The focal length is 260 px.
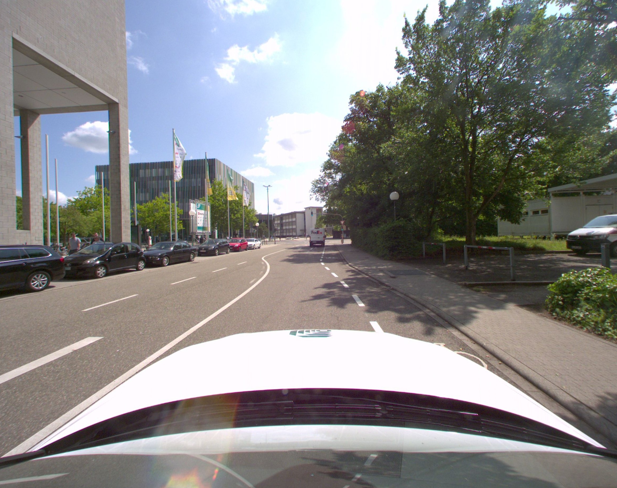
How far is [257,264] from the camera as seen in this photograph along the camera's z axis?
14.0 m

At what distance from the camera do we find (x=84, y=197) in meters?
50.7

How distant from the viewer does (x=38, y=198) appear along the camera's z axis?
14.9 m

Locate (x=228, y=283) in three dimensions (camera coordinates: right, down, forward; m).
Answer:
(-2.58, 1.26, 8.31)

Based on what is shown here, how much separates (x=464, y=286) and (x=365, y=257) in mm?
9484

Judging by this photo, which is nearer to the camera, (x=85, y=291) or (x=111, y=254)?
(x=85, y=291)

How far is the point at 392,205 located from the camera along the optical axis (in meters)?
22.0

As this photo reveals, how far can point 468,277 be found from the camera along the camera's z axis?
7948 mm

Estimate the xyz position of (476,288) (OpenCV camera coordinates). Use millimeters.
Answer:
(4152, 1067, 6391)

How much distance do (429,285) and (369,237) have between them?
12923mm

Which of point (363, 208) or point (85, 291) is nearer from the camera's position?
point (85, 291)

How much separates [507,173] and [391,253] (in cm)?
738

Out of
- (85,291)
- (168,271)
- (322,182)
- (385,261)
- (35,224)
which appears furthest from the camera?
(322,182)

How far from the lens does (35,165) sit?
14727 millimetres

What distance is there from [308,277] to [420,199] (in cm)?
1016

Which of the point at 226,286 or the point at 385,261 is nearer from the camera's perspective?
the point at 226,286

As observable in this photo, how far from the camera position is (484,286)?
6.62 meters

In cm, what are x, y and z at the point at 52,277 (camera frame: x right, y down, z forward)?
(-852, 110, 855)

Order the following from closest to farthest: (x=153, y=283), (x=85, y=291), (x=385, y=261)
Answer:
(x=85, y=291) < (x=153, y=283) < (x=385, y=261)

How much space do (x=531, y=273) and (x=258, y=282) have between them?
8.64m

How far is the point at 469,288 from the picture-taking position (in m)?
6.55

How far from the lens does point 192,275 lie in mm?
10430

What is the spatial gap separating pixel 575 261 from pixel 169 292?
14849 millimetres
